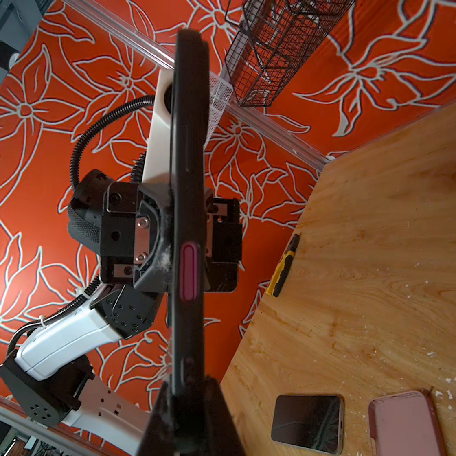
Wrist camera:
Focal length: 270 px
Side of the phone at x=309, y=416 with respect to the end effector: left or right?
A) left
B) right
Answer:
B
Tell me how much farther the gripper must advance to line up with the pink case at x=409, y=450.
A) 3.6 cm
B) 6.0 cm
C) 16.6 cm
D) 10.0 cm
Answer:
D
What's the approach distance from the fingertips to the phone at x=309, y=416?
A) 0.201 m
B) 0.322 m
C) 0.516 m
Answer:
A
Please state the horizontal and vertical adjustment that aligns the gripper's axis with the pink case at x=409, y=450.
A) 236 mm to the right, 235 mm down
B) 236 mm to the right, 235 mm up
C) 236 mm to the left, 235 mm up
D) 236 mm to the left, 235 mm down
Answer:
A
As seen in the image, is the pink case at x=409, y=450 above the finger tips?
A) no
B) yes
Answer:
A
